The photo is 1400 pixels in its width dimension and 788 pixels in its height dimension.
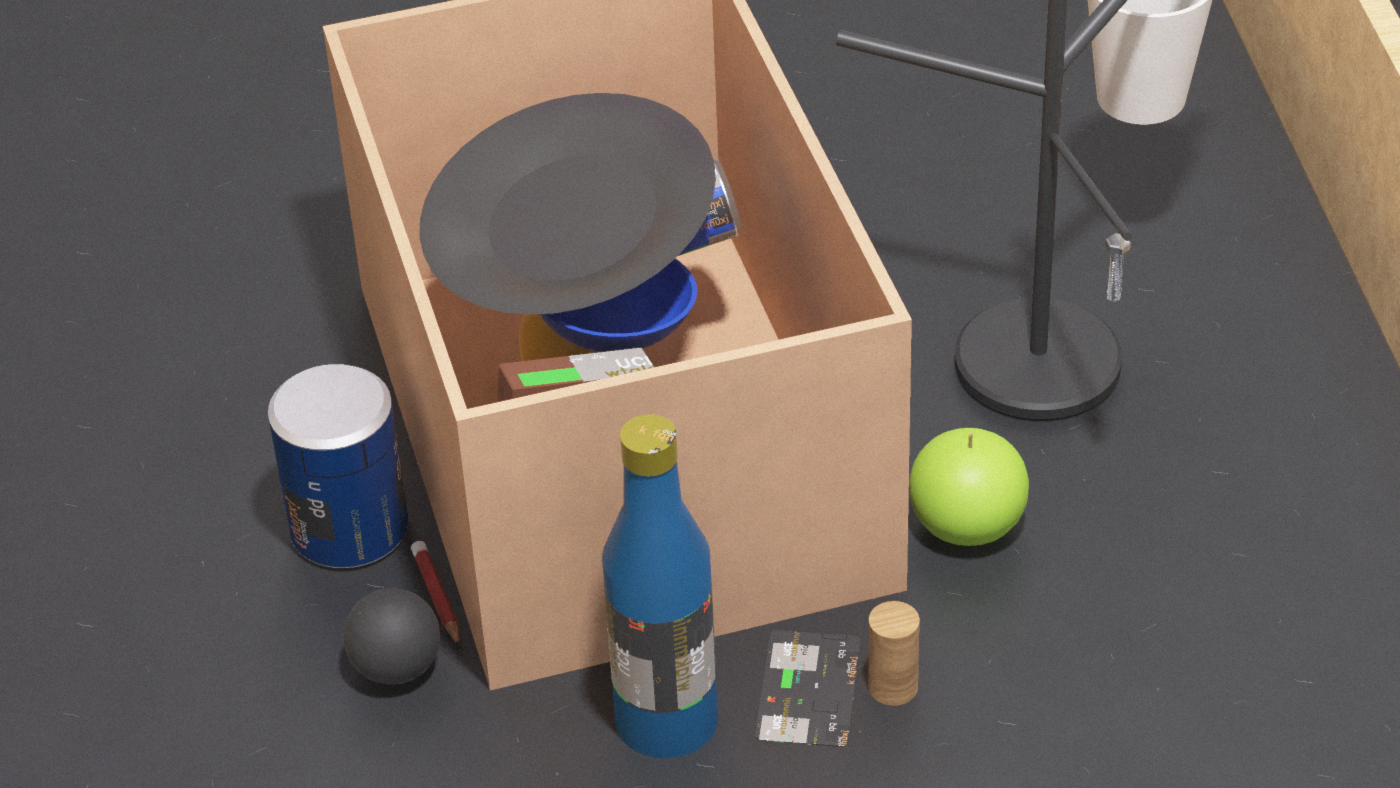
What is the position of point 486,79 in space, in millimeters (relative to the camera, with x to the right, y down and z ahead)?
(-138, -204, 1954)

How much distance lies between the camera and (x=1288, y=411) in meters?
1.930

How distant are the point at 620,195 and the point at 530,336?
0.115 m

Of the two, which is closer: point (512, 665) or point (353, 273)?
point (512, 665)

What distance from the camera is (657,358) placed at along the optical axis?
6.508 ft

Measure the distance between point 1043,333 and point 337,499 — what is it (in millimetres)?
470

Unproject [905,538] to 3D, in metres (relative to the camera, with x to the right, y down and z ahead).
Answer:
(0.123, 0.086, 1.796)

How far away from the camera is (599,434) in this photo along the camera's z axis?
166.8cm

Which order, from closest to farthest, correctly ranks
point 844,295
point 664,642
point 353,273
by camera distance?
point 664,642 < point 844,295 < point 353,273

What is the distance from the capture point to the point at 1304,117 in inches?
88.30

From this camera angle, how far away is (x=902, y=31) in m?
2.242

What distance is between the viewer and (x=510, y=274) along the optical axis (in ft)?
6.029

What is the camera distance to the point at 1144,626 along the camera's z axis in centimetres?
180.0

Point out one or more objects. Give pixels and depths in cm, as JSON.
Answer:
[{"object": "card", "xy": [808, 688], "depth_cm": 177.2}, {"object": "bottle", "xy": [659, 602], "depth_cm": 164.8}]

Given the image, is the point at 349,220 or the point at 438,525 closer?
the point at 438,525

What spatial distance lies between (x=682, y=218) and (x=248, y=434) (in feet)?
1.097

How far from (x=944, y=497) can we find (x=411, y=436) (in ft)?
1.154

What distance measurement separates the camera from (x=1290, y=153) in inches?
83.51
